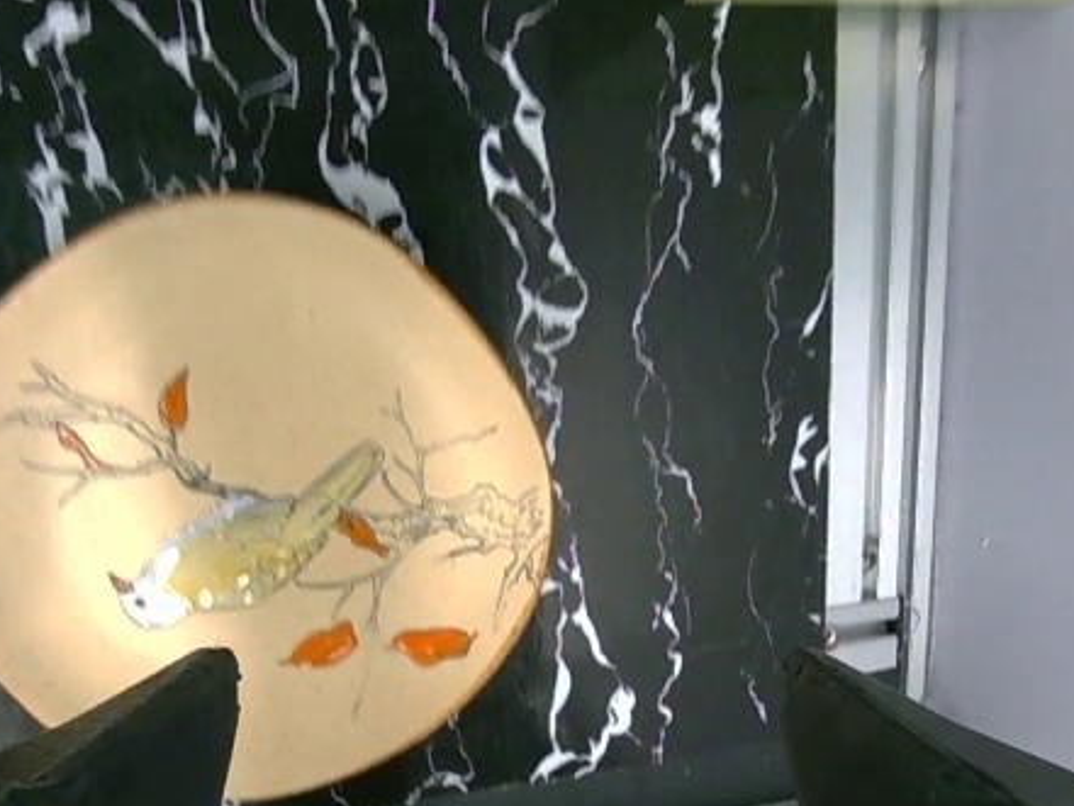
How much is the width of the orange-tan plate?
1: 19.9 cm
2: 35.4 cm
1
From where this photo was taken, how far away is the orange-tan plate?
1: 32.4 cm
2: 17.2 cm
1
